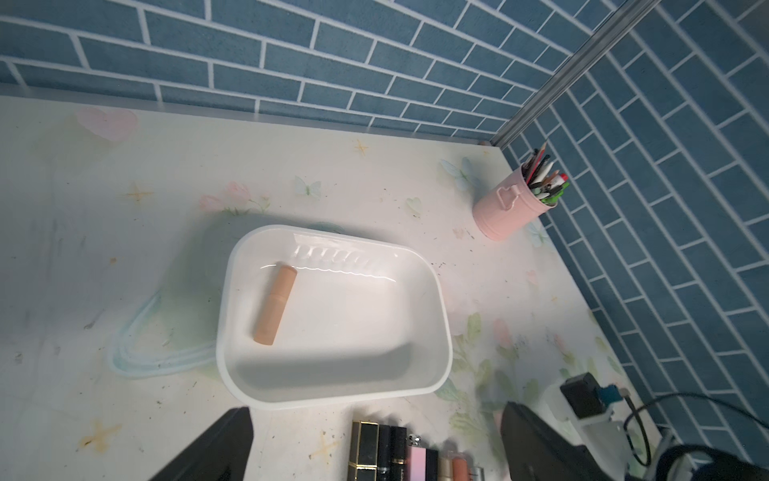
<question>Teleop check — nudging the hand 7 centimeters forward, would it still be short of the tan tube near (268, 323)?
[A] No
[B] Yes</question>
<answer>B</answer>
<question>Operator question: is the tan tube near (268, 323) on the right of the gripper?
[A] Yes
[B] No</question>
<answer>B</answer>
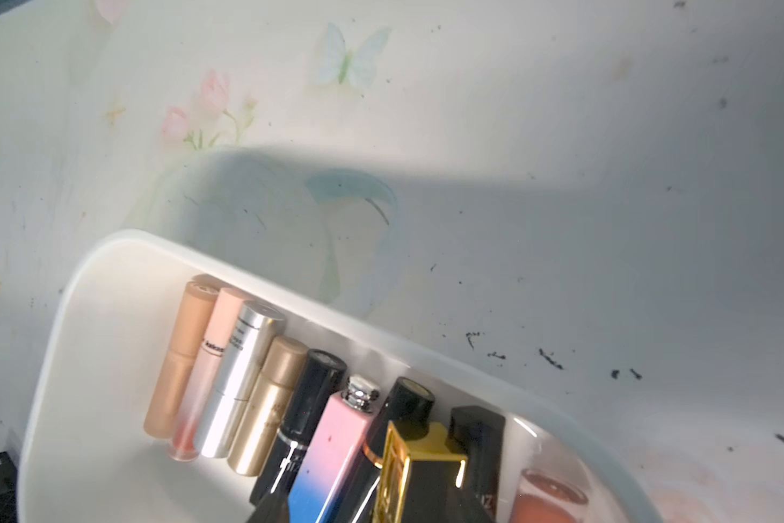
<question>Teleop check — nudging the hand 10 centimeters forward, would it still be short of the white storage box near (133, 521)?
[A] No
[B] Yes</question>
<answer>A</answer>
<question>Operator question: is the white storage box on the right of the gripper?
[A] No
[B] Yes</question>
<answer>A</answer>
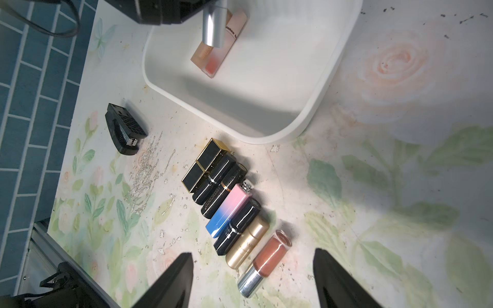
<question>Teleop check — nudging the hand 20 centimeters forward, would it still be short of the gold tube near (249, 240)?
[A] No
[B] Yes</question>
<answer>A</answer>
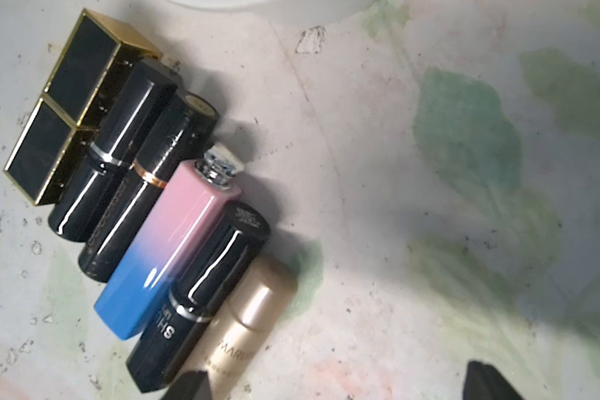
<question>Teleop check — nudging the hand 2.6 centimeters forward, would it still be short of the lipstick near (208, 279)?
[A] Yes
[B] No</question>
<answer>A</answer>
